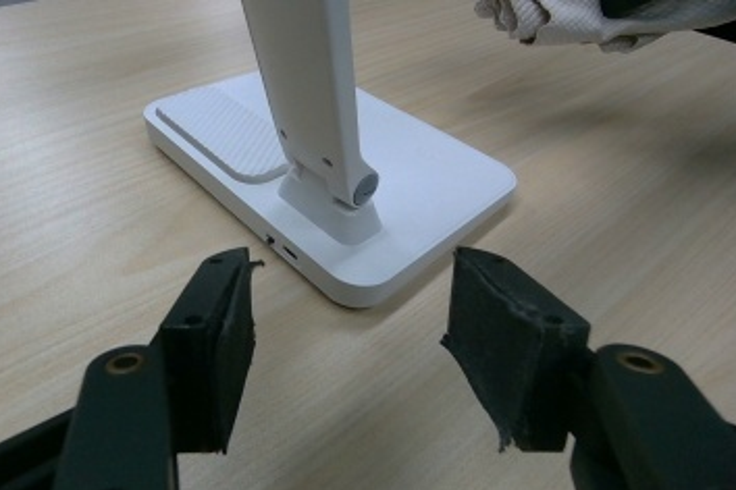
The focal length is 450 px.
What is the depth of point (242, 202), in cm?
19.8
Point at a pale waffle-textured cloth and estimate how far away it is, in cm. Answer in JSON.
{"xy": [537, 21], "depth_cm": 23.0}
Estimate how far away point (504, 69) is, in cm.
33.8
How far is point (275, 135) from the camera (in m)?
0.225
